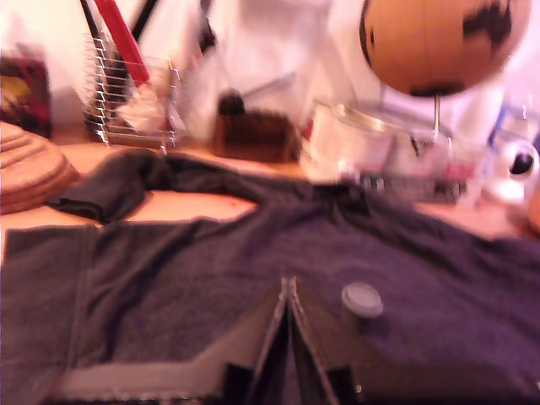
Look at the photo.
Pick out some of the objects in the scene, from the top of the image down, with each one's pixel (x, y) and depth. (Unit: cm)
- red handled tool: [126, 44], 51.4 cm
- orange globe: [430, 48], 60.4 cm
- dark patterned box: [25, 96], 50.1 cm
- wire mesh basket: [116, 110], 57.8 cm
- clear plastic container: [360, 148], 57.2 cm
- white toy with eye: [517, 163], 78.0 cm
- round wooden object: [33, 169], 40.4 cm
- dark navy shirt: [87, 295], 31.0 cm
- small grey cylinder: [362, 303], 32.5 cm

